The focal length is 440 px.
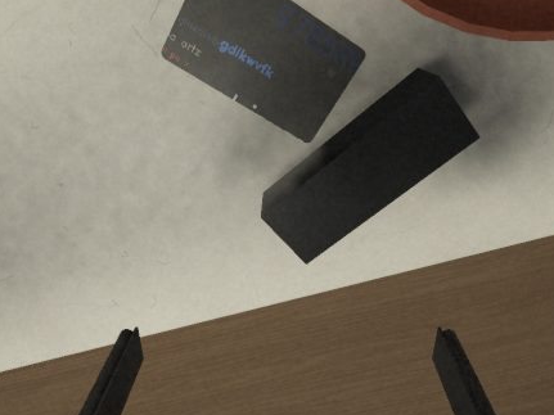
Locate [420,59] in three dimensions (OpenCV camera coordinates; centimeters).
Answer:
(7.2, -7.3, 21.7)

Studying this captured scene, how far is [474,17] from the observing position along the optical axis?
0.519 ft

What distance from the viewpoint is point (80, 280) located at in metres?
0.270

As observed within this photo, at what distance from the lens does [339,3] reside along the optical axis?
0.207 meters

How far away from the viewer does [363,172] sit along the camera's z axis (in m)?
0.205

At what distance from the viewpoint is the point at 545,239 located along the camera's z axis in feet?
4.230

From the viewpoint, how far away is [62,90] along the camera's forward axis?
225 mm

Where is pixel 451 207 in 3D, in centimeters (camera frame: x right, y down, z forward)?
(10.0, 0.0, 24.8)

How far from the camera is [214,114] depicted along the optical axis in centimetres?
22.9

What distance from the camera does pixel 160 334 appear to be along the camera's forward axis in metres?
1.439
